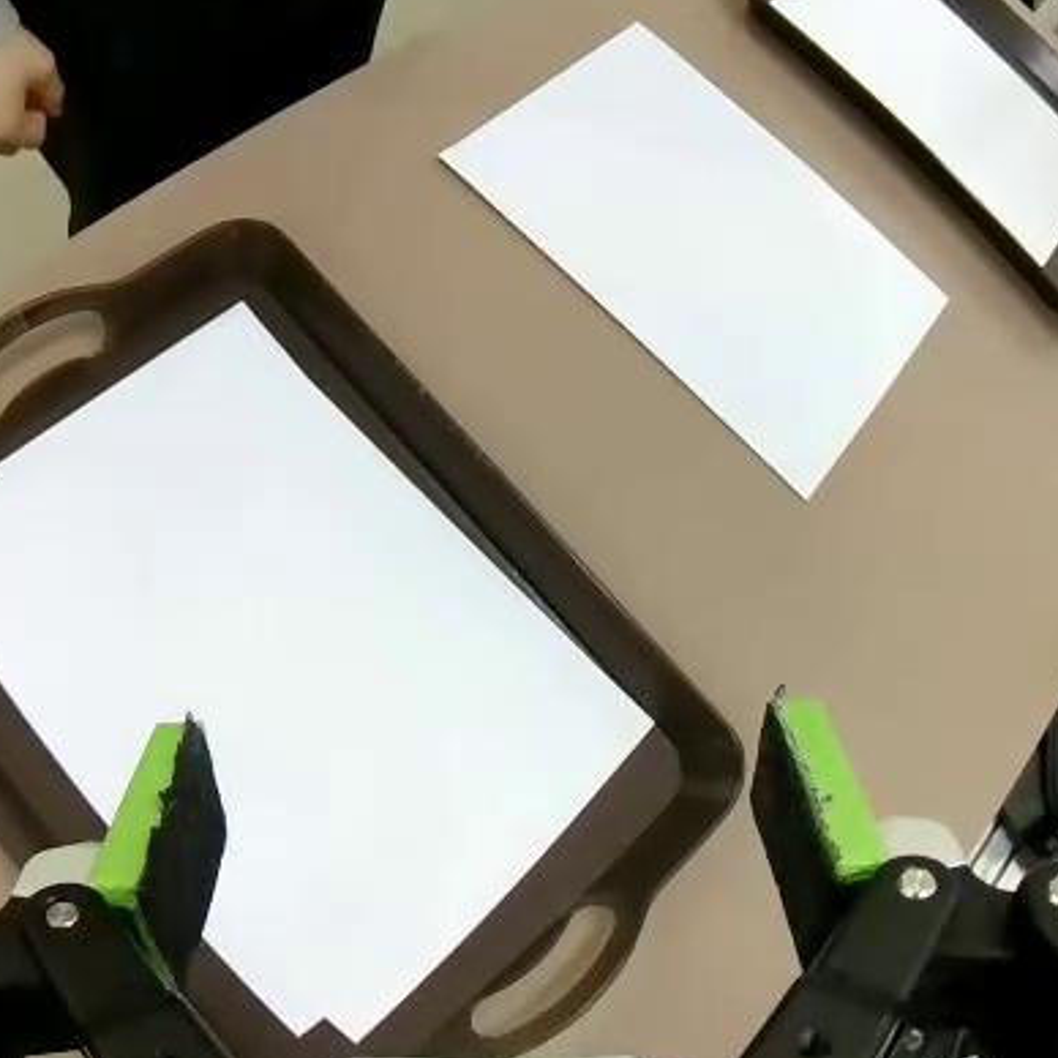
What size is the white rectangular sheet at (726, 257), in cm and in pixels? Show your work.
True size ~ 29.3 cm
Edges: (543, 85), (877, 399)
Size in pixels = sqrt((877 - 543)**2 + (399 - 85)**2) = 458 px
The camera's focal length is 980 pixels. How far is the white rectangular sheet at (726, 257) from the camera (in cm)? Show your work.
Distance = focal length * true size / size in pixels = 980 * 29.3 / 458 = 62.7 cm
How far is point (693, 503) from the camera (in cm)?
52.0
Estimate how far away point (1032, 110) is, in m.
0.731
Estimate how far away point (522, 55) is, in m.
0.623
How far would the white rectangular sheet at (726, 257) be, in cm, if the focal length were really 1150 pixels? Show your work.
Distance = focal length * true size / size in pixels = 1150 * 29.3 / 458 = 73.6 cm
